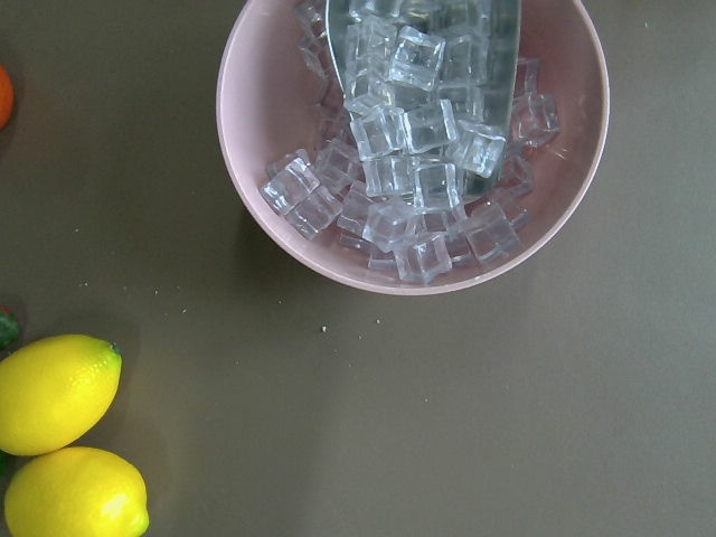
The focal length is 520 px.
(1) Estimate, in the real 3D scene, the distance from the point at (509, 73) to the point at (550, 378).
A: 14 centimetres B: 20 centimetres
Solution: B
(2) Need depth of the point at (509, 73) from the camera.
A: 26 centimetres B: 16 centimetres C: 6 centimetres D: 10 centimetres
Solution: A
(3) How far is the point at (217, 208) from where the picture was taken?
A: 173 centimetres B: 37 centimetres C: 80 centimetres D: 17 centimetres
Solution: B
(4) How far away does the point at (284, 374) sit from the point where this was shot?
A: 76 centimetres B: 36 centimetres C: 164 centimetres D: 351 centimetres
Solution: B
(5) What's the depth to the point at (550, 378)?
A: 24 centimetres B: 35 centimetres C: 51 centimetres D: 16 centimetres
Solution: B
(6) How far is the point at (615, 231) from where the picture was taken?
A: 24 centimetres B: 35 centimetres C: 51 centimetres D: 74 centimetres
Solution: B
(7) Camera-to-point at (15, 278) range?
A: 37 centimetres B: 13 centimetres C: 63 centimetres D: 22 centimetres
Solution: A
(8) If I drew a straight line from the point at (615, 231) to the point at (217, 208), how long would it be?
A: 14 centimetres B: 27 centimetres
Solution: B
